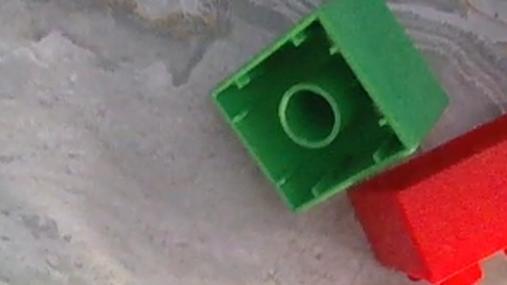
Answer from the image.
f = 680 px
grip width for the green lego:
4.1 cm.
